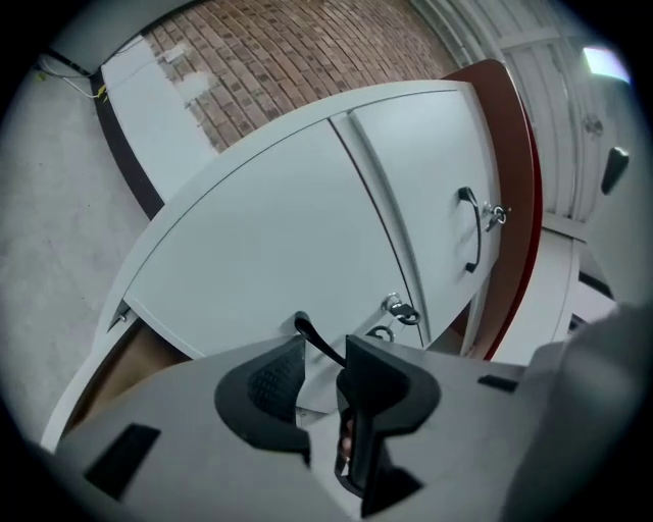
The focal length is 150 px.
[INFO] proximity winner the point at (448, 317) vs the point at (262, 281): The point at (262, 281).
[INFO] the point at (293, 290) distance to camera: 0.101 m.
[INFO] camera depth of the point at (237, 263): 0.084 m.
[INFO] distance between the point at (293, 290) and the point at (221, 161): 0.088 m.
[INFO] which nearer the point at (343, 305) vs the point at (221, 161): The point at (221, 161).
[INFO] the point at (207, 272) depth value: 0.079 m.
